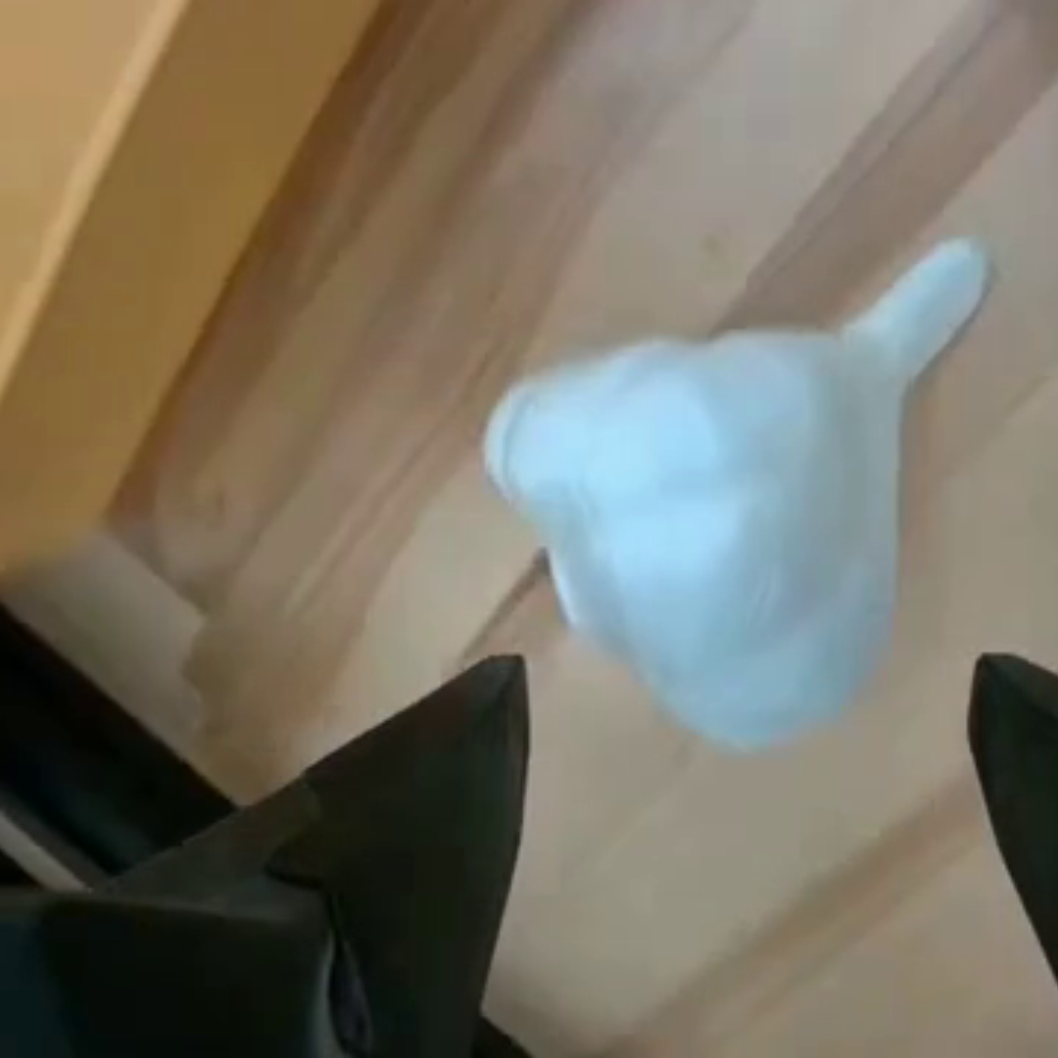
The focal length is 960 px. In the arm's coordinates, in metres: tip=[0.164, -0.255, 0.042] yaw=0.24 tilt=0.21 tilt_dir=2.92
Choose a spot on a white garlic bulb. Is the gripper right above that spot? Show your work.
White garlic bulb: pixel (727, 530)
Spot straight below the gripper: (784, 571)
Gap right in the image ≈ -0.003 m
Gap up in the image ≈ 0.019 m
Image right, in the arm's axes = (cos(yaw), sin(yaw)) = (cos(0.24), sin(0.24)) = (0.971, 0.238)
Image up, in the arm's axes = (-sin(yaw), cos(yaw)) = (-0.238, 0.971)
Move = gap right × image right + gap up × image up = -0.003 × (0.971, 0.238) + 0.019 × (-0.238, 0.971) = (-0.007, 0.018) m
Target = tip + move = (0.164, -0.255) + (-0.007, 0.018) = (0.157, -0.237) m
Distance to move = √((-0.007)² + 0.018²) = 0.019 m
Lined up (within 0.02 m)? 0.019 < 0.02, so yes
